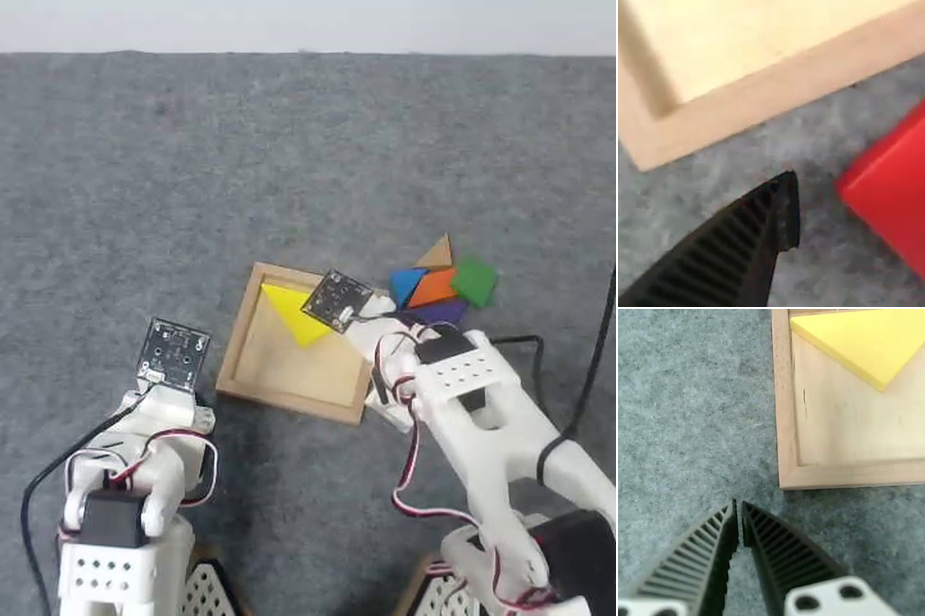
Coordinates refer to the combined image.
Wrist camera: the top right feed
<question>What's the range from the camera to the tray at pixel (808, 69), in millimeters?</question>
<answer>Approx. 110 mm</answer>
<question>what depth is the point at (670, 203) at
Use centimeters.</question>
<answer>Approx. 13.1 cm</answer>
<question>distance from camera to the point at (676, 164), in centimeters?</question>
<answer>Approx. 12.7 cm</answer>
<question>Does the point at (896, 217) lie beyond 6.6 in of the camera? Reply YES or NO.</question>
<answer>NO</answer>
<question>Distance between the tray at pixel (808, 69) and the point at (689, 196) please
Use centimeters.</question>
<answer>Approx. 4.6 cm</answer>
